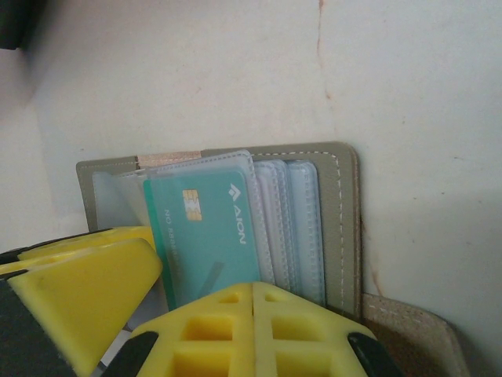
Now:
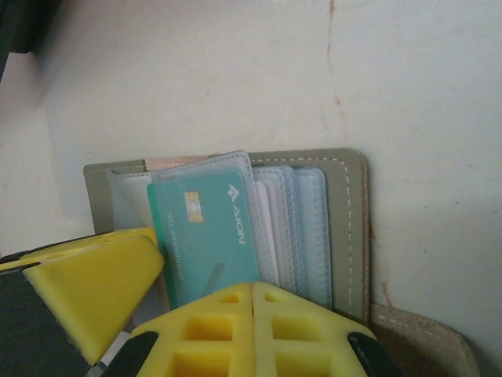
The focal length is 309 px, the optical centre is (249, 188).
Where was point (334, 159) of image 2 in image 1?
[325, 152]
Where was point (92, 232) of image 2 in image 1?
[87, 230]
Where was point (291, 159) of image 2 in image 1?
[283, 153]
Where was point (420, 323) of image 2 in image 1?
[409, 311]
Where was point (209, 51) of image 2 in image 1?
[200, 46]
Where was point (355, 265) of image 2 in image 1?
[346, 256]
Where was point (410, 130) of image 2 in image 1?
[398, 123]
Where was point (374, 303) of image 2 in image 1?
[365, 293]
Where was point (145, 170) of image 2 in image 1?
[138, 166]
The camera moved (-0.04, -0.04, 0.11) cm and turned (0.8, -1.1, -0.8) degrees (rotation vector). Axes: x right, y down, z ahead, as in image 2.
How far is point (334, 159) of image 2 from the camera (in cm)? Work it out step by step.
Match in image 1: (325, 152)
Lens distortion: small
Corrected for the turn = (325, 152) rotated by (-0.8, 1.1, 0.8) degrees = (332, 157)
Disparity in x = 332 - 334 = -2 px, too small to triangulate
Estimated depth ≈ 8.1 cm
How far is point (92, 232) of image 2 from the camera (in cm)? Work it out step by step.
Match in image 1: (87, 230)
Lens distortion: small
Corrected for the turn = (87, 230) rotated by (-0.8, 1.1, 0.8) degrees = (94, 232)
Disparity in x = 94 - 92 = 2 px, too small to triangulate
Estimated depth ≈ 21.4 cm
